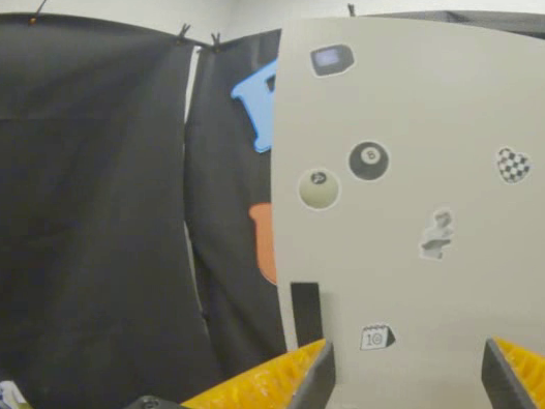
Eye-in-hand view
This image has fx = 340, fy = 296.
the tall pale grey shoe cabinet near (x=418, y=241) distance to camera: 0.340 metres
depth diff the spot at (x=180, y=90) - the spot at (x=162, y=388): 0.197 metres
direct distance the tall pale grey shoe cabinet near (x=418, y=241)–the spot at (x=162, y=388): 1.151 metres
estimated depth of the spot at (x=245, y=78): 1.198 metres
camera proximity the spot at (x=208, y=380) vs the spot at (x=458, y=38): The spot at (x=458, y=38)
